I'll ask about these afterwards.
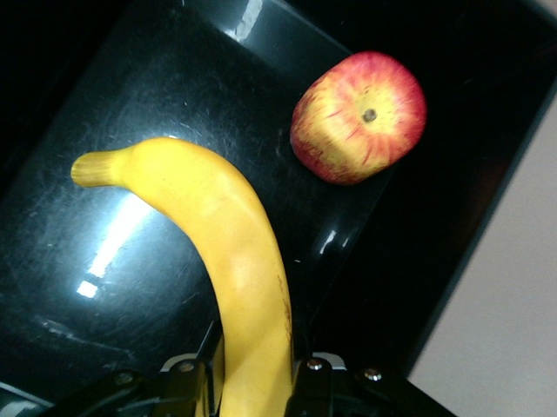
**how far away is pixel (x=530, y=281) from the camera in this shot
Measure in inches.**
10.7

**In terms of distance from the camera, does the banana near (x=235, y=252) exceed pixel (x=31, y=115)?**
no

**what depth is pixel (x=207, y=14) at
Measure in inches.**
8.7

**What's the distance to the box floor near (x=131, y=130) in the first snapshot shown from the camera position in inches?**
8.4

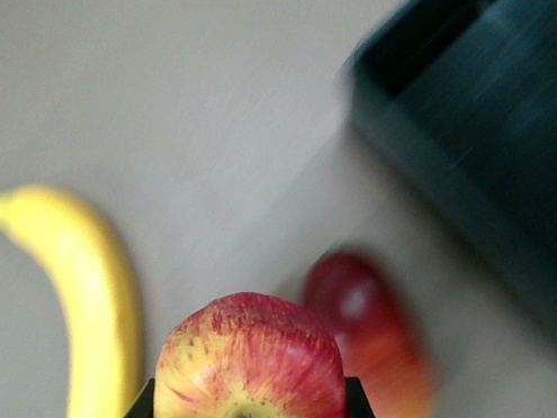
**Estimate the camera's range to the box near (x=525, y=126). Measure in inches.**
11.2

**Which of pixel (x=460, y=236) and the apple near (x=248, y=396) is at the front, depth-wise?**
apple near (x=248, y=396)

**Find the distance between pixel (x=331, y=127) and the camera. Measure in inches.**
11.3

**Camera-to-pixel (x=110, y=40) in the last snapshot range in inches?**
11.5

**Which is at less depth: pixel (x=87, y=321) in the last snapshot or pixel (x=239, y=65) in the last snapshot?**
pixel (x=87, y=321) in the last snapshot

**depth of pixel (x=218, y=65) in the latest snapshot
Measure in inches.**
11.5

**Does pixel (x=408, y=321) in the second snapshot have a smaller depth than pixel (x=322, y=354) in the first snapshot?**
no

